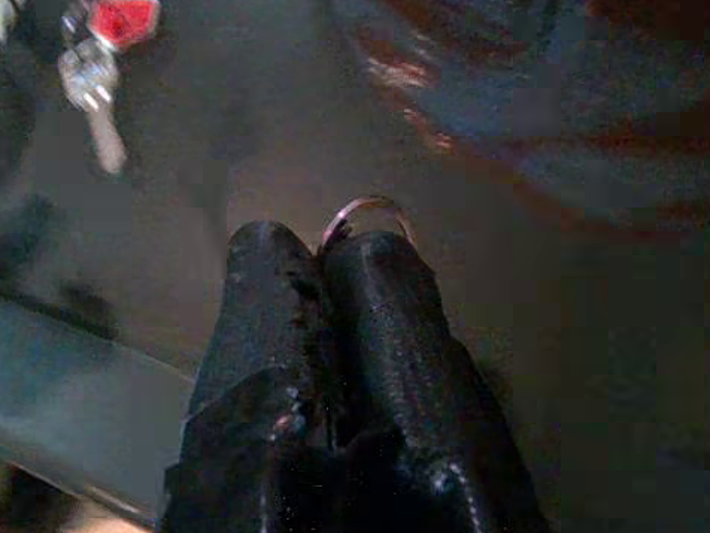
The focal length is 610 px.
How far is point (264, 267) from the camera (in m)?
0.07
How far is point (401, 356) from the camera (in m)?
0.07
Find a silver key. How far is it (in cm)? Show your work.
Position in the image: (87, 66)
Endpoints: (79, 43), (120, 168)
Apparent size = sqrt((120 - 79)^2 + (168 - 43)^2) = 132 px
True size: about 4.1 cm
Depth = focal length * true size / apparent size = 610 * 4.1 / 132 = 18.9 cm
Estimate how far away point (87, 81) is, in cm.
18.3
